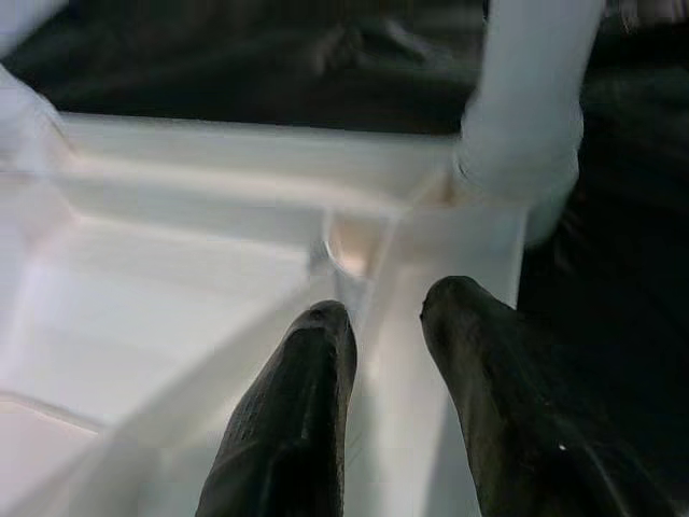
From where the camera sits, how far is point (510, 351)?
2.62 inches

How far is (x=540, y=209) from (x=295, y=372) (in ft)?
0.571

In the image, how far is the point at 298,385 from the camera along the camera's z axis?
66 millimetres

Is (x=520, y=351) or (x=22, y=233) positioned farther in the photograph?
(x=22, y=233)

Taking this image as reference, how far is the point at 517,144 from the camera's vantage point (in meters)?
0.188

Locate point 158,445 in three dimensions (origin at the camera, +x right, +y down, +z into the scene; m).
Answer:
(-0.069, 0.068, 0.160)

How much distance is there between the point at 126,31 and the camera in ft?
1.241

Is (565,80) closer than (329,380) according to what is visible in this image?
No

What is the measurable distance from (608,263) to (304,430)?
199 mm

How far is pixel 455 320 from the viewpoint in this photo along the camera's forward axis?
0.083 m

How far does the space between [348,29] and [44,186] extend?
245mm

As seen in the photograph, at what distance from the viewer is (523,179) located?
7.72 inches

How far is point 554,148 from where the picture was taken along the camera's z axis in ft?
0.616

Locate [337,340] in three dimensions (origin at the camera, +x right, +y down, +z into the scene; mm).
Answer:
(-2, 15, 80)

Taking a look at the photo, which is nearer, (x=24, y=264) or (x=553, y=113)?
(x=553, y=113)

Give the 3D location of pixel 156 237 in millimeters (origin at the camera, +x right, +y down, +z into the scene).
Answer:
(-110, -12, 251)

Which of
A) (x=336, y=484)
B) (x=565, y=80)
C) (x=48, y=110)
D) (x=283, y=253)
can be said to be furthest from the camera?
(x=48, y=110)

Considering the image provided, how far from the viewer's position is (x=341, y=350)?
0.081 metres

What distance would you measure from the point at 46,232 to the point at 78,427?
0.141 meters

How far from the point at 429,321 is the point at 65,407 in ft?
0.557

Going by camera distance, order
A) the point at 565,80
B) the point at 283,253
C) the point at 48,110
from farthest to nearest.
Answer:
1. the point at 48,110
2. the point at 283,253
3. the point at 565,80

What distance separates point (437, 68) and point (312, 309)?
27.0 cm

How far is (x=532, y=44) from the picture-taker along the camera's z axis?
0.160m
